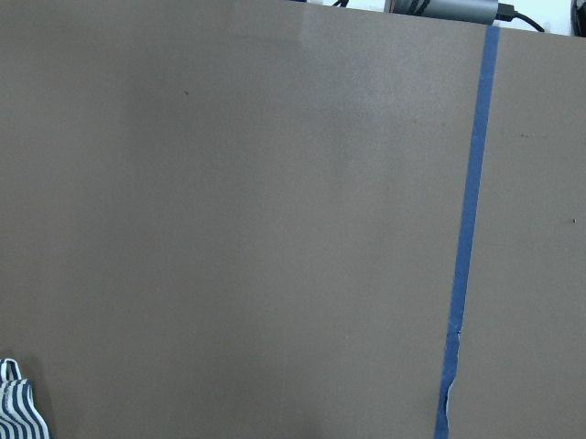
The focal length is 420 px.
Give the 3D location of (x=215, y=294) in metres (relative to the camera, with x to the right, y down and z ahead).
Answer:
(-0.057, 0.055, 0.305)

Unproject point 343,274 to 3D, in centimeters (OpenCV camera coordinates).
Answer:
(3.6, 4.1, 30.7)

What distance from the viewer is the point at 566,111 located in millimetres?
316

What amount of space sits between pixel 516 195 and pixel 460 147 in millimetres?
54

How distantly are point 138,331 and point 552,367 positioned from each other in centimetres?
30.0

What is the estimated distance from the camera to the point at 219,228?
30.8 centimetres

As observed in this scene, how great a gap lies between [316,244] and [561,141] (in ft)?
0.652

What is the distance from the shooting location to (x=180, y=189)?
0.309 meters

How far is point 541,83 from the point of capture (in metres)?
0.317

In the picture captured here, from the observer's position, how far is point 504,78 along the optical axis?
12.45 inches

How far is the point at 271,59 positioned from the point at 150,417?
0.896 ft

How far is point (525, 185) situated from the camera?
312 mm

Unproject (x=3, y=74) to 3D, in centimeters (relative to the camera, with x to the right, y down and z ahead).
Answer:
(-21.5, -10.6, 31.1)

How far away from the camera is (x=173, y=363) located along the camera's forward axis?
30.2 centimetres

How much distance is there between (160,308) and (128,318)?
0.024 m

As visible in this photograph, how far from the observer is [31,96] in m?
0.310

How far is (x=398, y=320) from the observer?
306 millimetres

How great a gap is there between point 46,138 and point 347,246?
23.4cm
